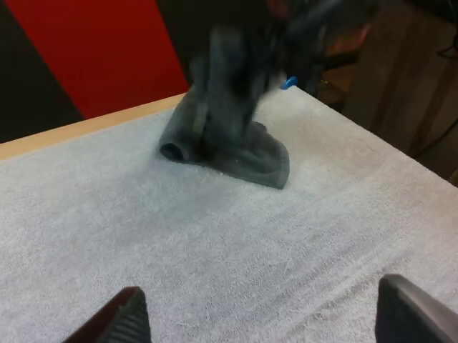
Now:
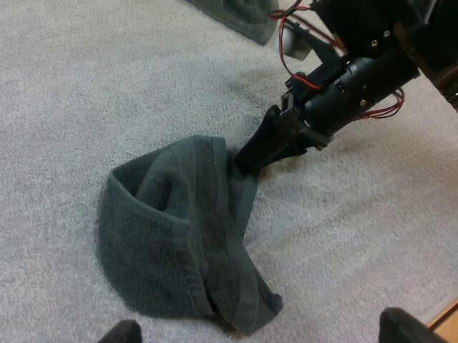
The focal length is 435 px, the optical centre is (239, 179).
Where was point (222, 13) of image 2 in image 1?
[239, 171]
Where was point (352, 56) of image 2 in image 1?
moved
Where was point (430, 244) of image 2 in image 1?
out of view
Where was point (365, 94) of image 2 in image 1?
moved
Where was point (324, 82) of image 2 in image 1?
moved
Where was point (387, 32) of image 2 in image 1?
moved
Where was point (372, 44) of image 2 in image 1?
moved
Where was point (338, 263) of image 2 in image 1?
out of view
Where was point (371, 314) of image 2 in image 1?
out of view
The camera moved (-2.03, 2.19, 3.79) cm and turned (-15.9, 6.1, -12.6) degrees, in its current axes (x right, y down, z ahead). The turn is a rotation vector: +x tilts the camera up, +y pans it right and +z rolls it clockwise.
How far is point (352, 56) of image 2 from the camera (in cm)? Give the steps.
Same point in image 1: it moved, so can't triangulate
Depth ≈ 34.0 cm
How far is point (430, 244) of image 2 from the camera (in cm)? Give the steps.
Same point in image 1: out of view, so can't triangulate
Depth ≈ 49.0 cm
